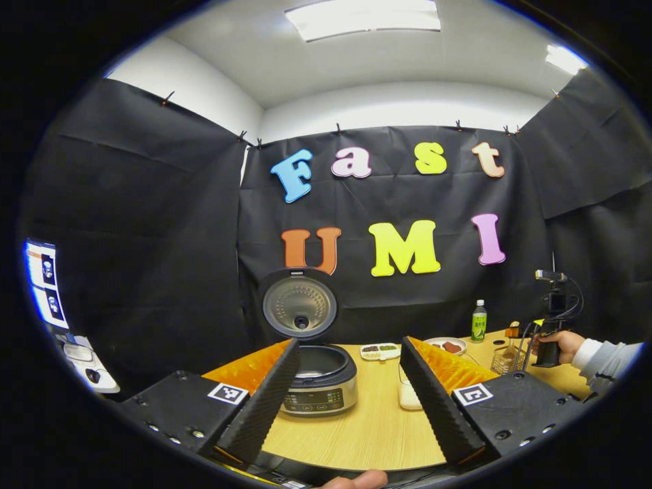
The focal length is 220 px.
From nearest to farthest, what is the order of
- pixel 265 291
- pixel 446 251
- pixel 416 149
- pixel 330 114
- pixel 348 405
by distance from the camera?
pixel 348 405
pixel 265 291
pixel 446 251
pixel 416 149
pixel 330 114

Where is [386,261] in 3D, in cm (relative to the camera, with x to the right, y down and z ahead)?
(29.4, 9.4, 103.2)

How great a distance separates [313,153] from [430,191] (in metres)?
0.742

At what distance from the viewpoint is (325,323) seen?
1.782 feet

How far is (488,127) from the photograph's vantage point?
1.032m

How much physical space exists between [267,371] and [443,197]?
120.9cm

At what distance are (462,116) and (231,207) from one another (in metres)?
1.910

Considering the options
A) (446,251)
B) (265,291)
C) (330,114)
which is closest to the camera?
(265,291)

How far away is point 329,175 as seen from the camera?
46.54 inches

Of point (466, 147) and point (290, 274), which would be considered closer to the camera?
point (290, 274)

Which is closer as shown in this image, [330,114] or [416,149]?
[416,149]

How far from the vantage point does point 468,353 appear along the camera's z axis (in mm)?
575

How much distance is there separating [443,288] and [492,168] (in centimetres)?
88.7

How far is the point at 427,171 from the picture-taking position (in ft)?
3.520

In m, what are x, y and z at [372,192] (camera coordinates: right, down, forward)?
(0.245, -0.319, 1.115)

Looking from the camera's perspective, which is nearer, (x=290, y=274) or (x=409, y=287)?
(x=290, y=274)

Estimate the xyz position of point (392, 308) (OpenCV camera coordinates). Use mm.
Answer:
(313, 355, 971)

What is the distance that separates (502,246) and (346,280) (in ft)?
2.874

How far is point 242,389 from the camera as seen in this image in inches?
2.84

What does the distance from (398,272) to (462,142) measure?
1062 millimetres

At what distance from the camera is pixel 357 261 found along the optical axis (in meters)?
1.059

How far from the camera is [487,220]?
0.924 metres

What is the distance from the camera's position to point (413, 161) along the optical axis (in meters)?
1.104
